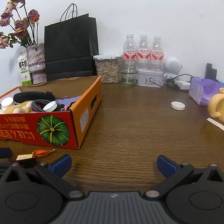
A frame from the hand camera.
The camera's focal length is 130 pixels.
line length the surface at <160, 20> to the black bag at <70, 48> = 45 cm.
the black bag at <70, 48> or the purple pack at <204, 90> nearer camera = The purple pack.
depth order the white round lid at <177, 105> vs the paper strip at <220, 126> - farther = The white round lid.
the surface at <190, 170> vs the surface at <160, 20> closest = The surface at <190, 170>.
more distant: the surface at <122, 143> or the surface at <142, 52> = The surface at <142, 52>.
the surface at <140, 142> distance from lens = 22 cm.
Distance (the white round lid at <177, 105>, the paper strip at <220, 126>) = 14 cm.
